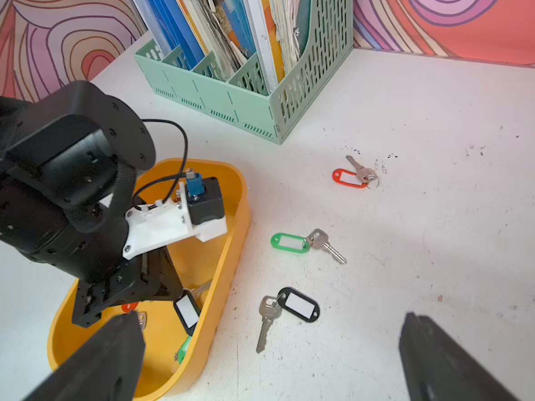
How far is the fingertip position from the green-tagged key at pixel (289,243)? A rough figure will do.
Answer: 29 cm
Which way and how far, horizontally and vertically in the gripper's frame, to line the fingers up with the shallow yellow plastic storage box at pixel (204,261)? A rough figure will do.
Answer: left 9 cm, down 19 cm
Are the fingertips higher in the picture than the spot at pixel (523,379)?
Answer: yes
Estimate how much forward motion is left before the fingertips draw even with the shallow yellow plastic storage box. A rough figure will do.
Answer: 23 cm
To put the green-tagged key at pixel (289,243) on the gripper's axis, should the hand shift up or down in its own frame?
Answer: down
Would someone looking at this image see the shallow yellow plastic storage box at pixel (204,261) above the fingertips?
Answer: yes
